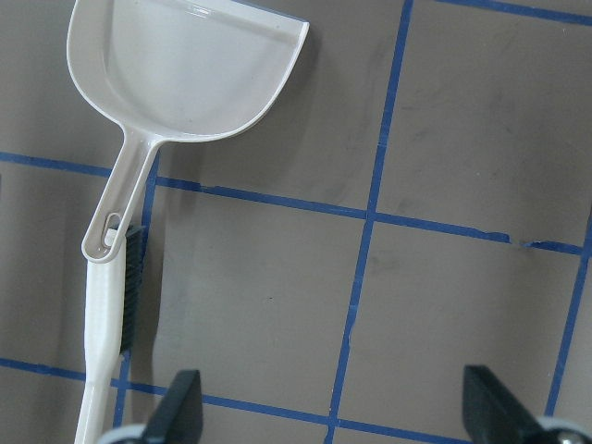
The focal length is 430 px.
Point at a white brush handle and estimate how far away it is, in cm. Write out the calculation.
Pixel: (105, 277)
Endpoints: (84, 340), (120, 343)
Apparent size = sqrt((120 - 84)^2 + (343 - 340)^2) = 36 px
Actual size ≈ 3.5 cm
Depth = focal length * actual size / apparent size = 430 * 3.5 / 36 = 41.8 cm
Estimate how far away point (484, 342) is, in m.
0.475
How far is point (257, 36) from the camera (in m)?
0.455
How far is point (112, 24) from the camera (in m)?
0.453
